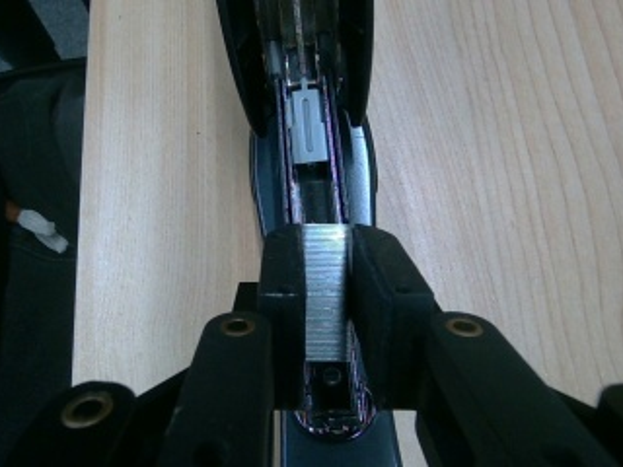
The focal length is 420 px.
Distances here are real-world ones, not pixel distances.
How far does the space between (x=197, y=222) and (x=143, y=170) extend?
0.038m

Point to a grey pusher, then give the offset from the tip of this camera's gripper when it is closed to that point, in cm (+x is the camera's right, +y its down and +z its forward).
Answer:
(308, 125), offset (-0.5, -4.5, 3.7)

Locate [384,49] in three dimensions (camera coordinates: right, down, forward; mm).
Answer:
(35, -89, 205)

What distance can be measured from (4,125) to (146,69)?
0.511ft

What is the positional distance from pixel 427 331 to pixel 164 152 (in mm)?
162

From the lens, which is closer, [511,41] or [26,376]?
[511,41]

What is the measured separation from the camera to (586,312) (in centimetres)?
17.1

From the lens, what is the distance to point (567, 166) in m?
0.186

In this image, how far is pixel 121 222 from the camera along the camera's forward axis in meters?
0.189

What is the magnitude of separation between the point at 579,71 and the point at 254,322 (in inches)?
7.96

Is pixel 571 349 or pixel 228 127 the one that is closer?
pixel 571 349

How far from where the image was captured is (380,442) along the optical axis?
15.0 cm

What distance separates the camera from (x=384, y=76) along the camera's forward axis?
20.1 centimetres

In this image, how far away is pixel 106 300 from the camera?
180 millimetres

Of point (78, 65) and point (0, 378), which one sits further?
point (78, 65)

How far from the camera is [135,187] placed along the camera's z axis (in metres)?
0.193

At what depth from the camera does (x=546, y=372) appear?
166 millimetres

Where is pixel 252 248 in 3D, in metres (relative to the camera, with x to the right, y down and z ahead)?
(-0.026, 0.006, 0.183)
